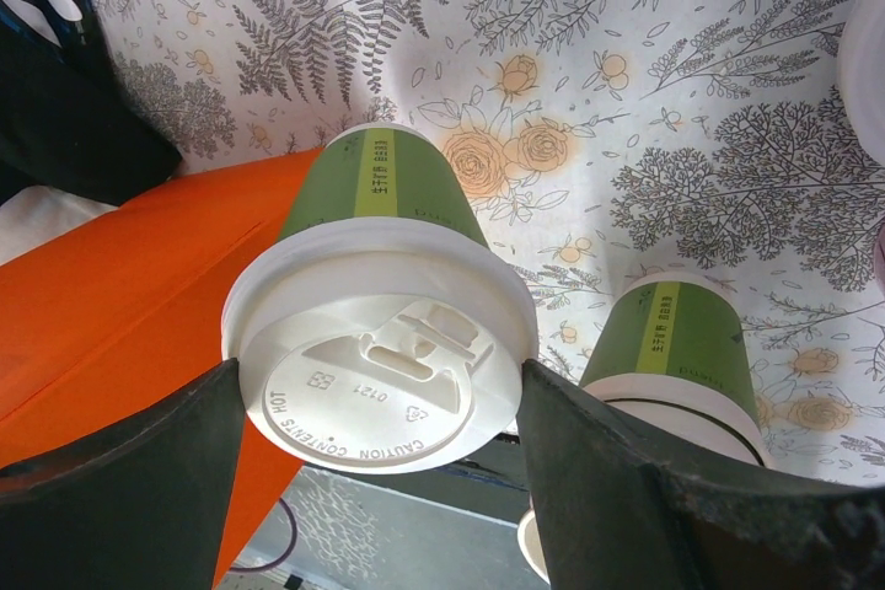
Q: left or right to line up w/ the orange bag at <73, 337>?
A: Left.
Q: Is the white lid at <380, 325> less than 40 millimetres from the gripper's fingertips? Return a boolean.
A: True
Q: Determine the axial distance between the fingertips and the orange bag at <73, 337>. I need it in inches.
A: About 1.4 inches.
